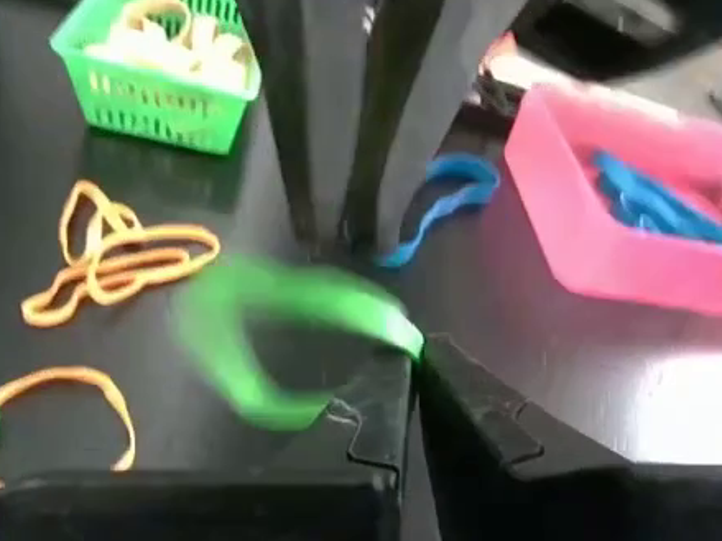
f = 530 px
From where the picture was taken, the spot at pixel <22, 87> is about 34.8 cm away.
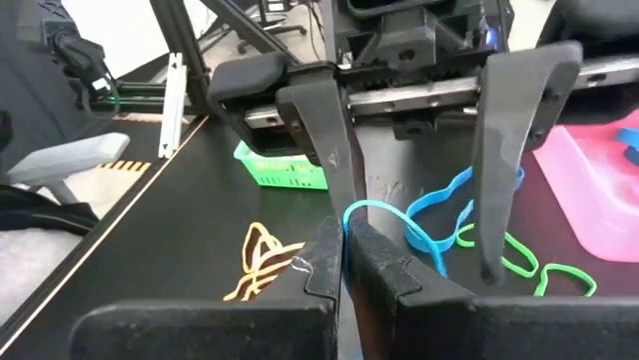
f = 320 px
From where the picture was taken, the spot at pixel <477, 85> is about 13.7 cm away.
